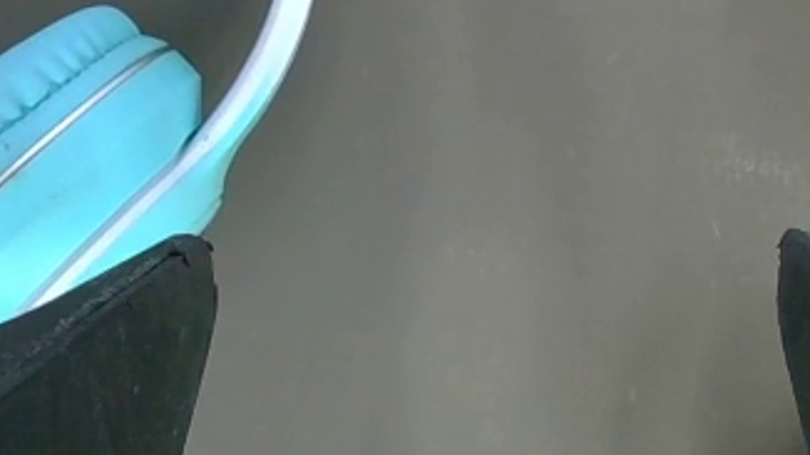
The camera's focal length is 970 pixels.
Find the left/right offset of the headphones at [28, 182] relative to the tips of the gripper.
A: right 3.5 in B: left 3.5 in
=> B
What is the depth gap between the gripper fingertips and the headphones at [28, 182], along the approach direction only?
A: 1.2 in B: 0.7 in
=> A
